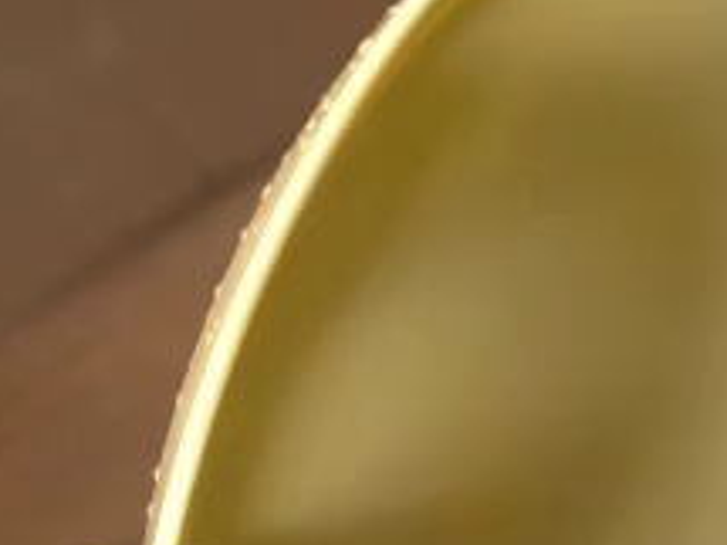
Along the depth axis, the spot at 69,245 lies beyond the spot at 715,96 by 422 mm.
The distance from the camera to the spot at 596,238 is 123 mm.
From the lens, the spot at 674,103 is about 125 mm away.
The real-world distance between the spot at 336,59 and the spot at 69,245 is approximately 164 mm.
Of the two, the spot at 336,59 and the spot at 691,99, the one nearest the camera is the spot at 691,99.
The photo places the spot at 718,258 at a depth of 133 mm.
